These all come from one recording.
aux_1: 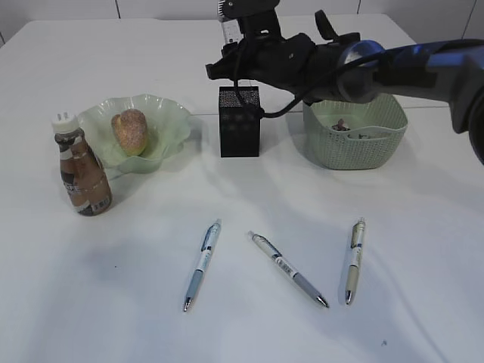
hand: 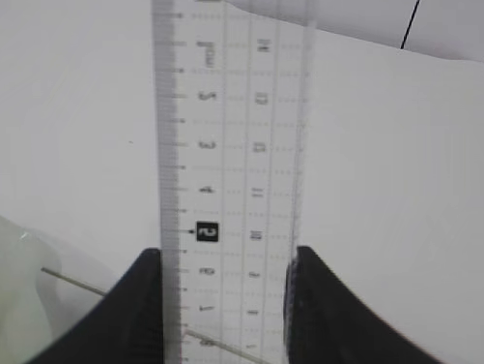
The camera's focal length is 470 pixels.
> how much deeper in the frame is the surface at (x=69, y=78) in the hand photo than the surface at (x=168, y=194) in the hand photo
44.0 cm.
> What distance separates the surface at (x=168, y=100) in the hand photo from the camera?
9.6 cm.
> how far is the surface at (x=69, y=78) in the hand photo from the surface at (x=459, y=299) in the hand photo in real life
45.3 cm.
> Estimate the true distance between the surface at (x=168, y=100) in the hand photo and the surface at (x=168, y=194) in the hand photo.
2.1 cm.
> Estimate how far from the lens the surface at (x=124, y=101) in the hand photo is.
51.6 cm.
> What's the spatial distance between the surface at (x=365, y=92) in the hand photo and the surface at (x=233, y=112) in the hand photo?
52.6 cm.
